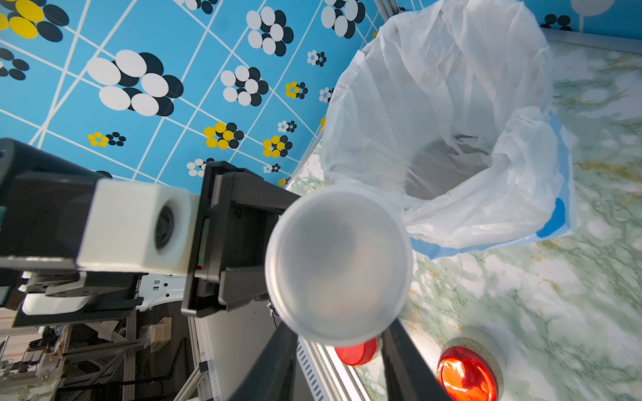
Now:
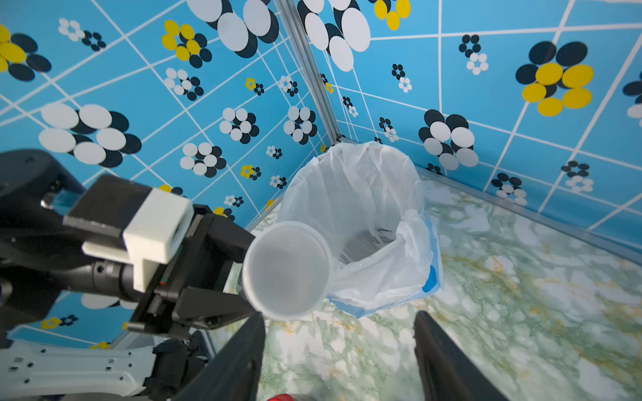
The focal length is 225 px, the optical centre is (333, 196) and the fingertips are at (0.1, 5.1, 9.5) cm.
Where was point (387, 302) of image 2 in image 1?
[474, 242]
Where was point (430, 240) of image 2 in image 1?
[558, 155]
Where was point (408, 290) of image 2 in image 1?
[506, 228]
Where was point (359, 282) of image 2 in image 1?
[433, 219]
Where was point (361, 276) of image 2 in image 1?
[436, 216]
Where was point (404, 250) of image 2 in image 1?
[506, 177]
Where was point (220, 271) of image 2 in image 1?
[265, 228]
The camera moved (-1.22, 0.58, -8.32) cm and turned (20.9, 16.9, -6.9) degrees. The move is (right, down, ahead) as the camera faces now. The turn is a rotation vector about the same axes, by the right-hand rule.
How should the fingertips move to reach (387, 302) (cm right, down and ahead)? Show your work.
Same point in image 1: (474, 242)
Lens distortion: small, but non-square pixels can throw off triangulation
Estimated depth ≈ 31.1 cm
Right of the camera ≈ 7.5 cm
Down from the camera ≈ 13.8 cm
Offset = (right, down, depth) - fingertips = (7.5, 13.8, 31.1) - (0.1, 5.1, 9.5) = (7.4, 8.7, 21.6) cm
Would closing now pinch that exact spot? no
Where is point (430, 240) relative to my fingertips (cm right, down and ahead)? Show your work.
Same point in image 1: (558, 155)
Lens distortion: small
Without the rotation = (558, 155) rotated by (-20.9, -16.9, 6.9) degrees = (454, 257)
Disparity in x = 454 - 430 = 24 px
Pixels from centre = 454 - 333 = 121 px
Depth = (focal length * move right - pixels from centre * move ahead) / disparity = (225 * (-1.22) - 121 * (-8.32)) / 24 = (-274.5 - (-1006.72)) / 24 = 732.22 / 24 = 30.5 cm
Right of the camera ≈ 13.2 cm
Down from the camera ≈ 5.6 cm
Offset = (right, down, depth) - fingertips = (13.2, 5.6, 30.5) - (0.1, 5.1, 9.5) = (13.1, 0.5, 21.0) cm
Would closing now pinch that exact spot? no
